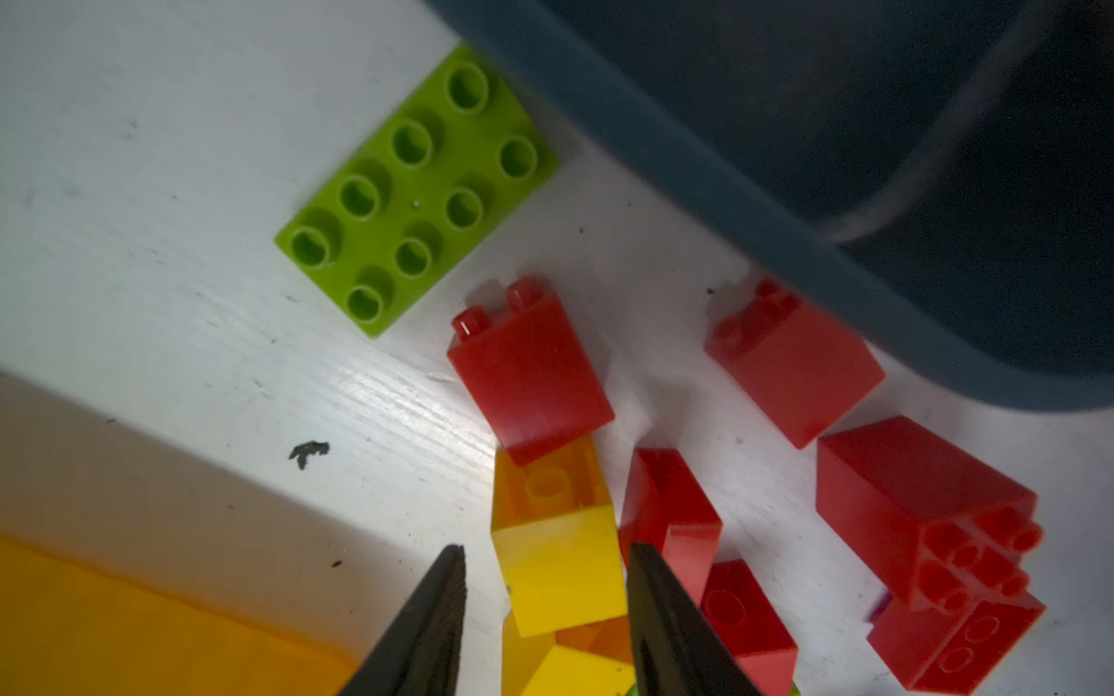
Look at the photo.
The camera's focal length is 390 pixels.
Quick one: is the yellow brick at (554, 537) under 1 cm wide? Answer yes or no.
No.
